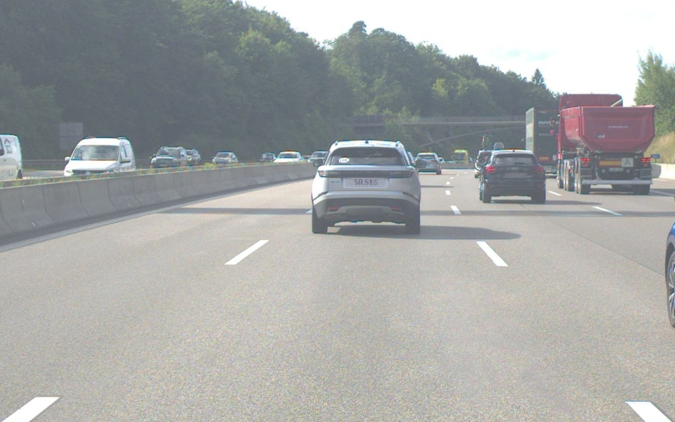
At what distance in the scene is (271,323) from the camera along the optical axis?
14.9 meters

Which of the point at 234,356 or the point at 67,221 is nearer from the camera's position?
the point at 234,356

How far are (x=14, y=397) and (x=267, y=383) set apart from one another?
1646 mm

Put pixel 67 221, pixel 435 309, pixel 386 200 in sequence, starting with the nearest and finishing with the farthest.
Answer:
pixel 435 309 → pixel 386 200 → pixel 67 221

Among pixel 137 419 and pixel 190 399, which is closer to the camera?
pixel 137 419

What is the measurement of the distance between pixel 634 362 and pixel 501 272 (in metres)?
8.69

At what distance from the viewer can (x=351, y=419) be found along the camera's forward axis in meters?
9.81

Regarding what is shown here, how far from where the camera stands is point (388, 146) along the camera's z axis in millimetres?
28709

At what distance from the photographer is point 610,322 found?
1521cm

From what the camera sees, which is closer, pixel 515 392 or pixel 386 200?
pixel 515 392

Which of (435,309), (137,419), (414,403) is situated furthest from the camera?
(435,309)

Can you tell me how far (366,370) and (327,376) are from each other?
0.36 metres

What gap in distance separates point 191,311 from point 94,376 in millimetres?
4576

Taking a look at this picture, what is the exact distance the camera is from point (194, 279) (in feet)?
65.0

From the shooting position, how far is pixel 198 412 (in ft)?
33.2

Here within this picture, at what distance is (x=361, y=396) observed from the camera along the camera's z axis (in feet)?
34.8

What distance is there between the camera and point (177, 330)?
1437 cm

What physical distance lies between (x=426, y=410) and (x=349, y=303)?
683 cm

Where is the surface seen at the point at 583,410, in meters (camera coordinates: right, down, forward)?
(1.44, 1.16, 10.10)

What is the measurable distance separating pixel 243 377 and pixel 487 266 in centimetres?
1094

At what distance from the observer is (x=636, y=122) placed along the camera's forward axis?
57.2m

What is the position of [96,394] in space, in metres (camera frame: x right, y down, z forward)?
(-1.48, 1.12, 10.74)

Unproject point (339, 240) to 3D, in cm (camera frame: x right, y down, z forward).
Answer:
(3, 47, 2828)
